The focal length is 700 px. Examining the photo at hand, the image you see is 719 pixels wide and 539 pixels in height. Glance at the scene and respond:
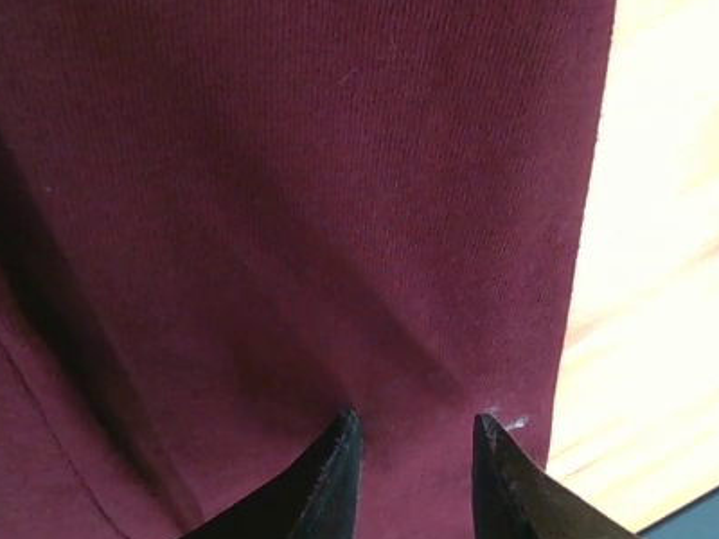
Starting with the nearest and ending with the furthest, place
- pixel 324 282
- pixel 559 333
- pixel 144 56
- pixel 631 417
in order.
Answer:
pixel 144 56 → pixel 324 282 → pixel 559 333 → pixel 631 417

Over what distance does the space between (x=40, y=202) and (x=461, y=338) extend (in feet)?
0.250

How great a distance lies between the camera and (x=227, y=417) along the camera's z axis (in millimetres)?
140

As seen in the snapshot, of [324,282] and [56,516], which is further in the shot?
[56,516]

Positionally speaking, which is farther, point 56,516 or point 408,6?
point 56,516

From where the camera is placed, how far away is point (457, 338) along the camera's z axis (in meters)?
0.136

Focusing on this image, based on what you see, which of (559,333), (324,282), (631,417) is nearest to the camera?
(324,282)

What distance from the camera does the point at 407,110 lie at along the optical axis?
0.105 m

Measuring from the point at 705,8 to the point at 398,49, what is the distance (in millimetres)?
50

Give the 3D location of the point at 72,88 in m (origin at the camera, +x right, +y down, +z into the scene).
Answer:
(-0.036, -0.023, 0.094)

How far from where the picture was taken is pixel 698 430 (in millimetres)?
198

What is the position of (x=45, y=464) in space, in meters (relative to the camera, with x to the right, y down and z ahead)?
(-0.060, 0.038, 0.136)

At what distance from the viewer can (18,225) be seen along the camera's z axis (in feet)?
0.345

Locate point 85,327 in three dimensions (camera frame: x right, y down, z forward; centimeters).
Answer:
(-4.5, 1.0, 11.9)

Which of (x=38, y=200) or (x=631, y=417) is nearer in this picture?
(x=38, y=200)

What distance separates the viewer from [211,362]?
0.426 feet

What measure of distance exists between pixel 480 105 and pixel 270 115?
0.031 m

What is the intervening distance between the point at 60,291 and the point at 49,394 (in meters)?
0.023

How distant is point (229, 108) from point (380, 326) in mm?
50

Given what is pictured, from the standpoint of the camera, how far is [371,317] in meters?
0.129

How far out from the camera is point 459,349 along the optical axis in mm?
138

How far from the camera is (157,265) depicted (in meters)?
0.114

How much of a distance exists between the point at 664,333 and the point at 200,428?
0.107 m
